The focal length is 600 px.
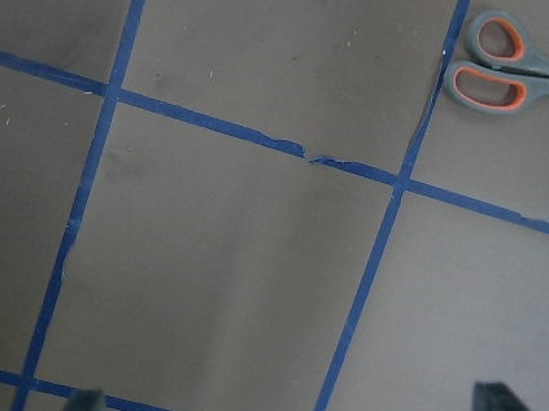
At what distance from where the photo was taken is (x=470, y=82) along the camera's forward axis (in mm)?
490

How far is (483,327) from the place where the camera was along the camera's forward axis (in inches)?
21.08

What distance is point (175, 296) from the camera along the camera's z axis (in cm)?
48.2

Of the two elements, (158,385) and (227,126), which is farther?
(158,385)

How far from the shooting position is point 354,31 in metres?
0.464

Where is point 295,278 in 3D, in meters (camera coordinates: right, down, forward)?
(0.017, 0.059, 0.497)

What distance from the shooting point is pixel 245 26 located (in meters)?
0.449

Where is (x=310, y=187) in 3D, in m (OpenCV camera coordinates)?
(0.029, -0.015, 0.484)

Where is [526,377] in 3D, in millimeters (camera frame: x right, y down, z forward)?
(222, 153, 553)

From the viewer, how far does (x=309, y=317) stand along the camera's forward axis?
50.6 cm

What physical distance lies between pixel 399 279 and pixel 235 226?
5.74 inches

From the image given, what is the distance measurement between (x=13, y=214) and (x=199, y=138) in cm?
15.3

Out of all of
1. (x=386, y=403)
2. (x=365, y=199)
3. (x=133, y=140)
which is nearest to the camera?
(x=133, y=140)

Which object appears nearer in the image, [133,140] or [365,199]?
[133,140]

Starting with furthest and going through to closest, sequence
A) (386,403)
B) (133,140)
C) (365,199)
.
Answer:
(386,403)
(365,199)
(133,140)

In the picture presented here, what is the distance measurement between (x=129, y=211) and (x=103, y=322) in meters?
0.092

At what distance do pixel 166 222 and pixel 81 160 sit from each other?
0.081 m

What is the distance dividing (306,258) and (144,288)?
0.133m

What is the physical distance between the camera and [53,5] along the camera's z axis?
1.388ft

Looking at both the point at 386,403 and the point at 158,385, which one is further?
the point at 386,403

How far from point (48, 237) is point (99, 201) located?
0.158 feet

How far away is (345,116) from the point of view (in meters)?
0.477

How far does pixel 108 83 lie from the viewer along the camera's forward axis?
440mm
